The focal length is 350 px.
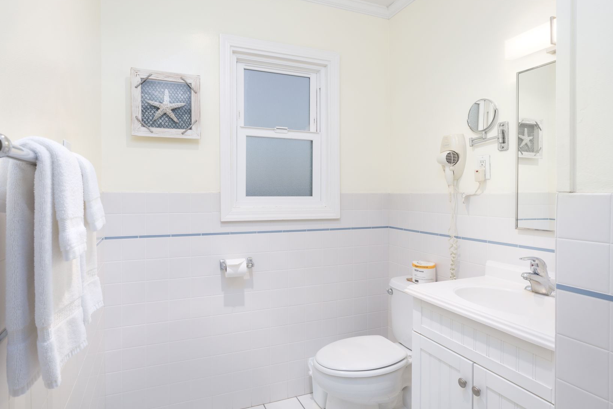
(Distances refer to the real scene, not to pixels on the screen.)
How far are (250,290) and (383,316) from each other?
0.96m

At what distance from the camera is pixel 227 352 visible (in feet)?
6.59

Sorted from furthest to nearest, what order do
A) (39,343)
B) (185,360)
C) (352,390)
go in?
(185,360)
(352,390)
(39,343)

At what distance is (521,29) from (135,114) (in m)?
1.87

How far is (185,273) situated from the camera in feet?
6.24

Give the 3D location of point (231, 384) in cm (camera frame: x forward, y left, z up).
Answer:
(202, 44, -104)

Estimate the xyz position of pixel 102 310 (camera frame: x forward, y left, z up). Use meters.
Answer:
(1.72, 1.02, -0.53)

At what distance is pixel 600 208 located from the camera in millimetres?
832

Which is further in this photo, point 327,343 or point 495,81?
point 327,343

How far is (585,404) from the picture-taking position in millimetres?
851

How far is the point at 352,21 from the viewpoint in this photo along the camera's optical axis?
7.48 ft

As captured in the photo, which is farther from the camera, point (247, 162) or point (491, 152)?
point (247, 162)

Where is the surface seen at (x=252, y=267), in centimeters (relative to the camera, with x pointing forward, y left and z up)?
(204, 32, -37)

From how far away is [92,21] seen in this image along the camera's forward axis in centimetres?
154

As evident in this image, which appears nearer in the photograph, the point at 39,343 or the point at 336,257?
the point at 39,343

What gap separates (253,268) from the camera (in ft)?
6.72

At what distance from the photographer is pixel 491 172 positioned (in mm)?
1689

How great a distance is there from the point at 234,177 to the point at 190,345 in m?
0.97

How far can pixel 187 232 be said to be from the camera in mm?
1904

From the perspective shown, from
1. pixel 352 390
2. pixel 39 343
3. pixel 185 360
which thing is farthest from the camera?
pixel 185 360

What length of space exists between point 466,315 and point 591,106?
28.3 inches

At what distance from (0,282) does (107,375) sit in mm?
1473

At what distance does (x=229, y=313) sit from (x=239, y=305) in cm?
7
